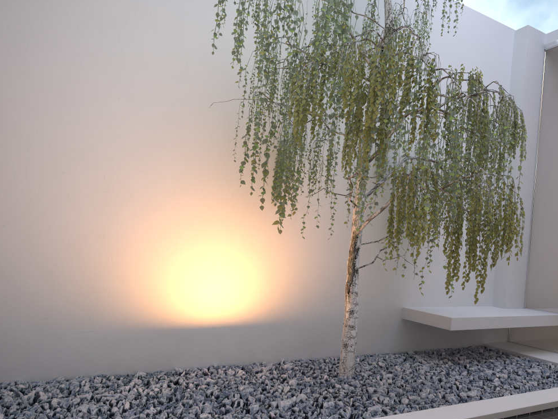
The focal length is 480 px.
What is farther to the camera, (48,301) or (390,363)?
(390,363)

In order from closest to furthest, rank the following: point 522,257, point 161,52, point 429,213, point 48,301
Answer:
point 429,213 < point 48,301 < point 161,52 < point 522,257

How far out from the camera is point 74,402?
9.12 feet

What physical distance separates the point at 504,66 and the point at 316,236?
2.79 metres

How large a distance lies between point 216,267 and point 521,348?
3024mm

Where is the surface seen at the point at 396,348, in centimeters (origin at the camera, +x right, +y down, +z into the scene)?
(104, 126, 414)

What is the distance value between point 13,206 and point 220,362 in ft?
5.19

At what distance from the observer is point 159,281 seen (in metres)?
3.50

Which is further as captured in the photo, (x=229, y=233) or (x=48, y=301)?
(x=229, y=233)

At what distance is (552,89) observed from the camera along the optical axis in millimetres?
4555

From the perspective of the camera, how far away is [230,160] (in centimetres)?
370

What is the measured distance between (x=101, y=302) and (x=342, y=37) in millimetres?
2216

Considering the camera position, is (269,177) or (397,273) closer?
(269,177)

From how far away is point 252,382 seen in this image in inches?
124

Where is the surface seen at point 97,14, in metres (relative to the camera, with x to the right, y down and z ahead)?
(-1.09, -1.19, 3.46)

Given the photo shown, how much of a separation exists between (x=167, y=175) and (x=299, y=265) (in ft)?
3.75

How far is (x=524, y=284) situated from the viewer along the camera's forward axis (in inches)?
178

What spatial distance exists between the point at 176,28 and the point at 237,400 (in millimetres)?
2477

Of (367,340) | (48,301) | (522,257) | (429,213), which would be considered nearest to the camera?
(429,213)

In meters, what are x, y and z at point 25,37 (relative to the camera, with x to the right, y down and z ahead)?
(-1.42, -0.97, 3.33)

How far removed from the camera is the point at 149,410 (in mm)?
2623

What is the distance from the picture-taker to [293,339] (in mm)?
3808

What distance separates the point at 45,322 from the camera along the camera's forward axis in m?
3.28
